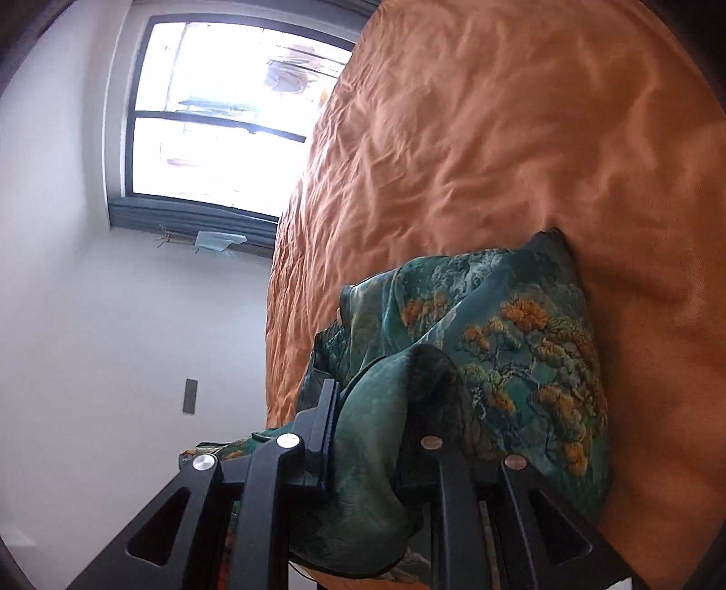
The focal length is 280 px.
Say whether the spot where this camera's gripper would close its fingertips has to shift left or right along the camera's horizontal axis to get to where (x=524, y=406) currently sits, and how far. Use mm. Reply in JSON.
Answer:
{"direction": "right", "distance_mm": 89}

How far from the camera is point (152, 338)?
5.775 feet

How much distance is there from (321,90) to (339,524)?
2769mm

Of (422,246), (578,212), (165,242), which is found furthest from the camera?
(165,242)

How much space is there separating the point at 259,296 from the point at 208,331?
1.929 ft

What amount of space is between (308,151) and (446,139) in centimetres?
101.0

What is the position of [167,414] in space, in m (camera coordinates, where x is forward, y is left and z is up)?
(1.559, 1.333, -0.713)

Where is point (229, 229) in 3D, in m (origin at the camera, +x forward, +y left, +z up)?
(2.418, 1.211, 0.804)

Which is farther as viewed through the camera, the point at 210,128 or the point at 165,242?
the point at 165,242

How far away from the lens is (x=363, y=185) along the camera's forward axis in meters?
0.441

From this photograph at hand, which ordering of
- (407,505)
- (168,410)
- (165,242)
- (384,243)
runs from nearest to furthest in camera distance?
(407,505)
(384,243)
(168,410)
(165,242)

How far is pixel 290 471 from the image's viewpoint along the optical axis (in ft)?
0.231

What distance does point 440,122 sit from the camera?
0.261 m

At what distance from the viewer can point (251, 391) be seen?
190.6 centimetres

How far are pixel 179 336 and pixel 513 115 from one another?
2309 mm

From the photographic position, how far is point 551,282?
5.13 inches

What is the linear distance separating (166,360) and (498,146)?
7.382 feet

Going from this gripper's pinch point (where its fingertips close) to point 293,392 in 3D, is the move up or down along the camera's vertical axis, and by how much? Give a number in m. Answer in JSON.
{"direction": "down", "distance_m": 0.152}

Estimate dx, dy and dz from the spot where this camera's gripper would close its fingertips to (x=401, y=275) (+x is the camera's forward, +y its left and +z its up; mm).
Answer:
(124, -40, 71)

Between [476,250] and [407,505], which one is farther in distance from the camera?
[476,250]

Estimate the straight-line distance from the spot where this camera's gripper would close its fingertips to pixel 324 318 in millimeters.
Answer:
372

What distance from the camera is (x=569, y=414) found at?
0.340 ft

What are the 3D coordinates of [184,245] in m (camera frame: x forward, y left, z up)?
(2.294, 1.660, 0.653)

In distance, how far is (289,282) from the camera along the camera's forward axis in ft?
2.884

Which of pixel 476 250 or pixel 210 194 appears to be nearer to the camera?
pixel 476 250

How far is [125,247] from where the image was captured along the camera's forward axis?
1.969 metres

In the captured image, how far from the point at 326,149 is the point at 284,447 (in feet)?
2.868
